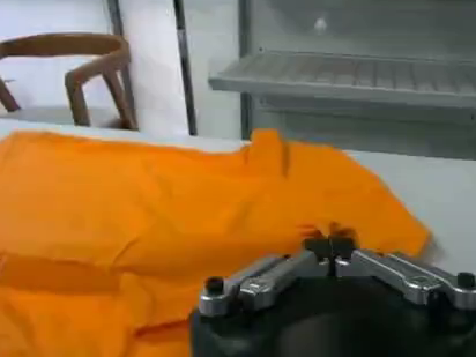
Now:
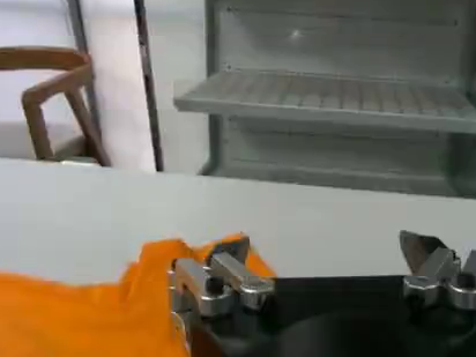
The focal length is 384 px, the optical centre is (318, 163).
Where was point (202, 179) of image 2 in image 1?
[243, 146]
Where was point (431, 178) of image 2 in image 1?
hidden
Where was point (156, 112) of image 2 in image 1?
[192, 93]
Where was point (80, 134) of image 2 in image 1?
[117, 115]
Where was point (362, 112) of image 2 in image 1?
[396, 90]
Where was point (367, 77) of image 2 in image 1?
[401, 58]
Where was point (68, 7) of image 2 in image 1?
out of view
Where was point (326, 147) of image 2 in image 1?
[357, 129]
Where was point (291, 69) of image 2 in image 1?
[323, 50]
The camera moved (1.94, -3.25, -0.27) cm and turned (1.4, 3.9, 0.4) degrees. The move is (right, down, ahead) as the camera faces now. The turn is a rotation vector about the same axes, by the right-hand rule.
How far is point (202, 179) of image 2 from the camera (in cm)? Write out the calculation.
In image 1: (243, 146)
Lens distortion: small
Without the rotation = (243, 146) rotated by (-1.4, -3.9, -0.4) degrees = (215, 156)
Disparity in y = 156 - 179 = -23 px
Pixels from centre = 156 - 163 = -7 px
Depth = (focal length · move down - pixels from centre · move ahead) / disparity = (384 · (-3.25) - (-7) · (-0.27)) / (-23) = (-1248 - 1.89) / (-23) = -1249.89 / (-23) = 54.3 cm
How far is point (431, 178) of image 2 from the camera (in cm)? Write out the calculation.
In image 1: hidden, so can't triangulate
Estimated depth ≈ 146.0 cm
